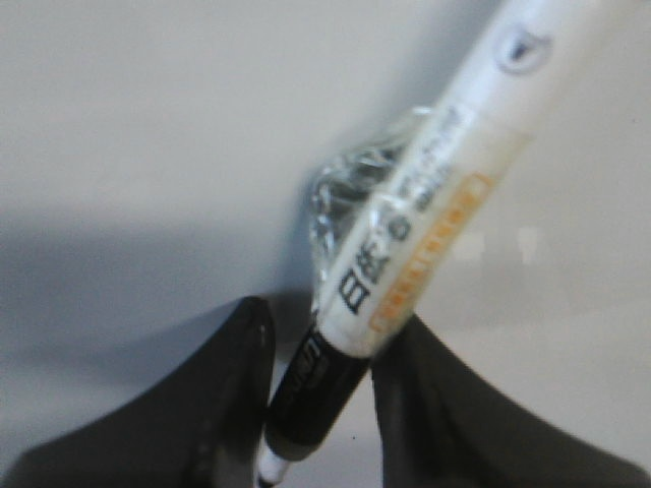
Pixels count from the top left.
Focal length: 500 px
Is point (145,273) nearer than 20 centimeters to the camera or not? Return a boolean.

True

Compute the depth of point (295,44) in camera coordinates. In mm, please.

It's 90 millimeters away.

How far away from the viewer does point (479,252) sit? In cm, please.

Estimated at 12.3 centimeters.

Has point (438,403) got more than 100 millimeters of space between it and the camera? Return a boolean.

False

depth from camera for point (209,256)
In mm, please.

It's about 114 millimeters away.

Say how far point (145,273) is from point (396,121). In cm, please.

About 6.6 centimeters, straight-line.

